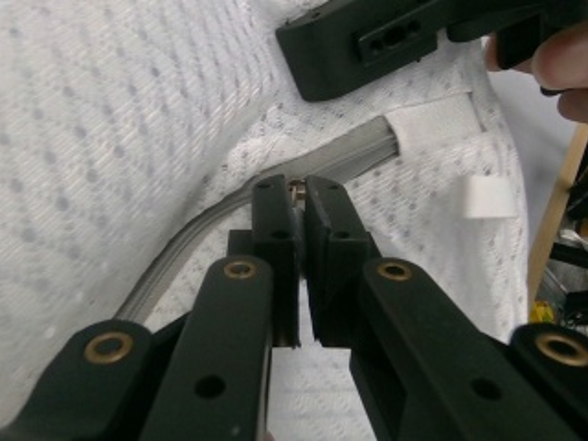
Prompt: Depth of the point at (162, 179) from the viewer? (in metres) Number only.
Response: 0.116

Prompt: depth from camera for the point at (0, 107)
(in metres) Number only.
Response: 0.101

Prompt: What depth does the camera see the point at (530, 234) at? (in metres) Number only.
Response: 0.208

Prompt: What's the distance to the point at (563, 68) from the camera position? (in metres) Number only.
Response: 0.112

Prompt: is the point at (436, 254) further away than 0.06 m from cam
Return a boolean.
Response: true

